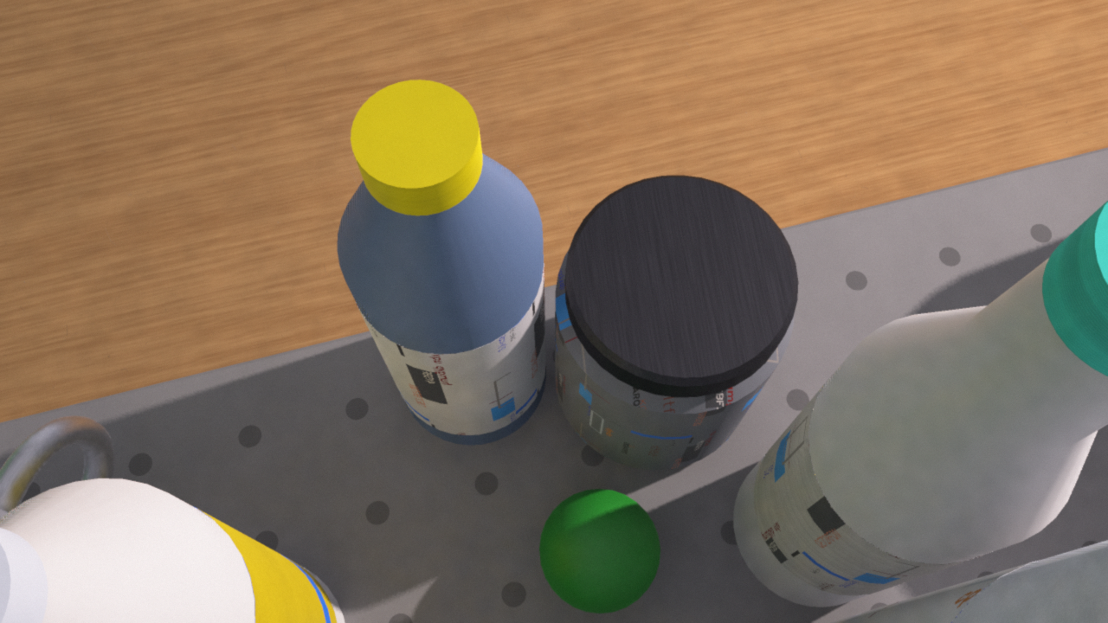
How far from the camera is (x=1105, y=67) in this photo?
1.385 metres

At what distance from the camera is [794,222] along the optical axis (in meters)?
1.284

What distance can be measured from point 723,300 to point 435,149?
0.107 metres

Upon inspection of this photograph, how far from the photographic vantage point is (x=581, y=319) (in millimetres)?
281

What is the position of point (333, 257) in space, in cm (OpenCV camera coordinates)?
(-29.7, -7.3, 126.4)

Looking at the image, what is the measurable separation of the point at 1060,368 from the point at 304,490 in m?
0.278

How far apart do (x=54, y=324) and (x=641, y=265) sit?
1.161 meters

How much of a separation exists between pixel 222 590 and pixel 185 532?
0.016 metres

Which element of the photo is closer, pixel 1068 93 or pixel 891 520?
pixel 891 520

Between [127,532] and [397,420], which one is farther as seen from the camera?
[397,420]

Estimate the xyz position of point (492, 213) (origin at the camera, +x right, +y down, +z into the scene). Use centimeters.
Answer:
(-1.6, -2.5, 24.3)

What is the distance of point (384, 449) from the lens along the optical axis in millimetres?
368

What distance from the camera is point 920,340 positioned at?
209 mm

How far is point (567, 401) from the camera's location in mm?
346

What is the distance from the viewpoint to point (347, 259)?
0.259 meters

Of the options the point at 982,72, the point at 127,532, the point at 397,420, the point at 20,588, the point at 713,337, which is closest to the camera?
the point at 20,588

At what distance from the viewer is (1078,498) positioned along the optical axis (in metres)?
0.361
